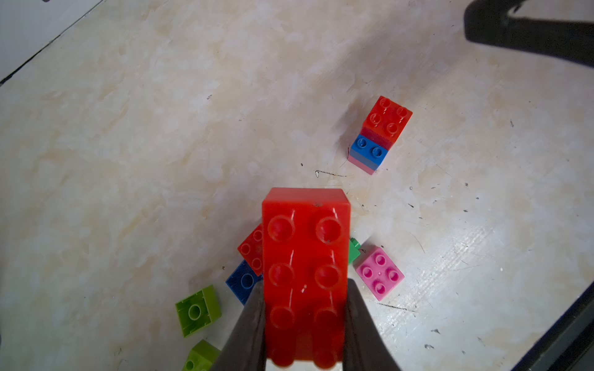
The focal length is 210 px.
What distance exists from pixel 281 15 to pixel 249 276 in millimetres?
322

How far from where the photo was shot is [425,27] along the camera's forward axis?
26.0 cm

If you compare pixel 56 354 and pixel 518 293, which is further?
pixel 56 354

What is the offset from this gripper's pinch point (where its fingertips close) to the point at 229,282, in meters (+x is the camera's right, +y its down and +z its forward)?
(-0.069, 0.047, 0.110)

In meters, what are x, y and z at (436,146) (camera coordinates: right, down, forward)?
(0.150, -0.033, 0.227)

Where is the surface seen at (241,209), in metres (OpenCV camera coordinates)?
(-0.067, 0.034, 0.243)

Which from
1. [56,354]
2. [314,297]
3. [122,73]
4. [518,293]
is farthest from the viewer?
[122,73]

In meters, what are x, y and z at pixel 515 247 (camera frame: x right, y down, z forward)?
(0.206, 0.062, 0.198)

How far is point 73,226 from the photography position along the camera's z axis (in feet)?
0.88

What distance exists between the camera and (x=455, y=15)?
0.844 ft

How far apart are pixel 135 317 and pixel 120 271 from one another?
0.05 metres

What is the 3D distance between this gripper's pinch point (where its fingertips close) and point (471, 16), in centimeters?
14.4

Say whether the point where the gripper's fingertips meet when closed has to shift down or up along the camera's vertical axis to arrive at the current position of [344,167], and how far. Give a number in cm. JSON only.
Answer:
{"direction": "up", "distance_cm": 6.2}

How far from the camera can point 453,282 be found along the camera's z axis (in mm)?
198

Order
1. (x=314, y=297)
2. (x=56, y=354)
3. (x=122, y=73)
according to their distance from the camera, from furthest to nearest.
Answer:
1. (x=122, y=73)
2. (x=56, y=354)
3. (x=314, y=297)

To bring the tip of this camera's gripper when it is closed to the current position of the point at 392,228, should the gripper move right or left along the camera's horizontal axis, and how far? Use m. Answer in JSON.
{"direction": "right", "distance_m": 0.097}

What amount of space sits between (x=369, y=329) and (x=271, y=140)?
0.22 meters

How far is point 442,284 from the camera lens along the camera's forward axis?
0.20 metres

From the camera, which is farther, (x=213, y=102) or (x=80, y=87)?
(x=80, y=87)

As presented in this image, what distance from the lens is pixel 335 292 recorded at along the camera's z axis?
76mm

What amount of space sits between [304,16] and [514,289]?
37.5cm

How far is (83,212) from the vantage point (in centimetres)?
27.0

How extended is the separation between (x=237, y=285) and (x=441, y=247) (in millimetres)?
204

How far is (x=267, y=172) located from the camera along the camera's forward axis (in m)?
0.25

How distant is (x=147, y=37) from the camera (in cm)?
32.1

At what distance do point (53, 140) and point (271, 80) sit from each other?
0.33 meters
